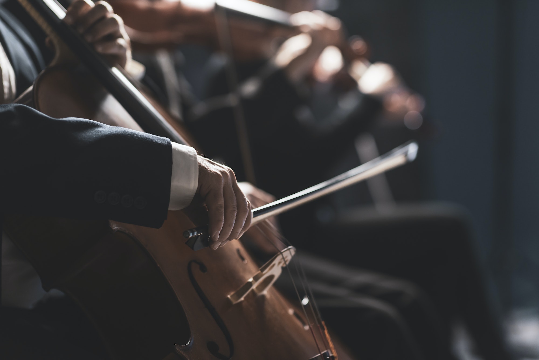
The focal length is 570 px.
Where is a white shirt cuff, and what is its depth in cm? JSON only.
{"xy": [183, 176], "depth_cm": 67.3}
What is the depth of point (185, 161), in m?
0.677
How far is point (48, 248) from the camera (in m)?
0.763
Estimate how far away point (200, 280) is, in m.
0.743
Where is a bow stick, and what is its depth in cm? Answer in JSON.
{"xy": [317, 189], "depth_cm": 82.0}
